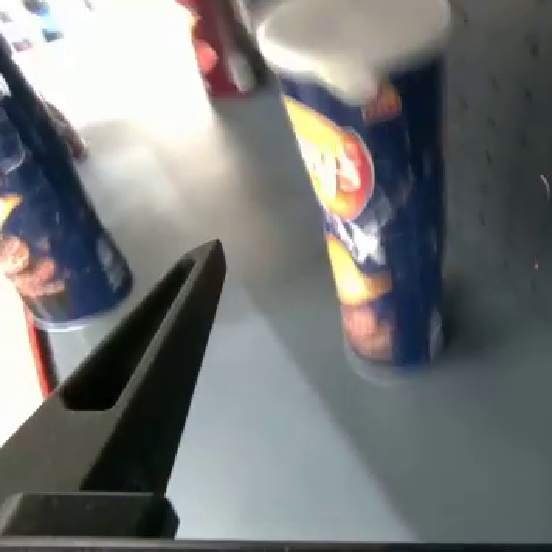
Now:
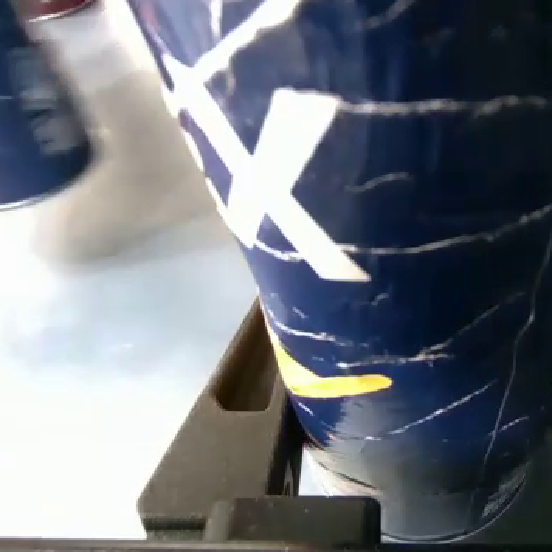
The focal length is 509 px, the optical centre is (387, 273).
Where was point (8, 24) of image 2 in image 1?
[95, 228]
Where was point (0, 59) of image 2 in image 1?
[92, 246]
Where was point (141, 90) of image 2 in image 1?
[136, 222]
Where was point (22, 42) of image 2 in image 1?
[100, 235]
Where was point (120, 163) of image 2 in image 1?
hidden
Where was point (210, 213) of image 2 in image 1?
hidden
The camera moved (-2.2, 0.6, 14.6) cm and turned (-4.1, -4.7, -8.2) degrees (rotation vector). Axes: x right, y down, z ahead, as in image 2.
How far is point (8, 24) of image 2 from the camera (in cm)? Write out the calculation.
Same point in image 1: (95, 228)
Lens distortion: too large to triangulate
Depth by eye ≈ 15.1 cm
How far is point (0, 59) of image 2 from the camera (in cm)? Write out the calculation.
Same point in image 1: (92, 246)
Lens distortion: small
Corrected for the turn = (92, 246) rotated by (4.1, 4.7, 8.2) degrees = (152, 174)
Shift in x = 152 - 0 = 152 px
Pixels from centre = 152 - 387 = -235 px
Depth = (focal length * move right - pixels from centre * move ahead) / shift = (509 * (-2.2) - (-235) * 14.6) / 152 = (-1119.8 - (-3431)) / 152 = 2311.2 / 152 = 15.2 cm
